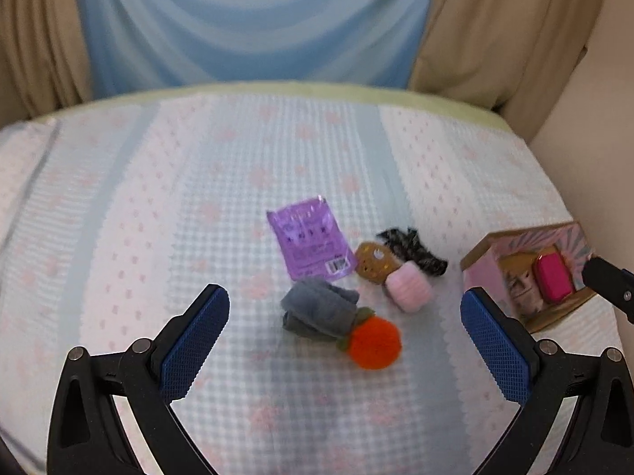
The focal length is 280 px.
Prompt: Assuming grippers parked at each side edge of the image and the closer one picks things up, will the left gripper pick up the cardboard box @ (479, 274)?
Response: No

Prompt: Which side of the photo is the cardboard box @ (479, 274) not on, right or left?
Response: Left

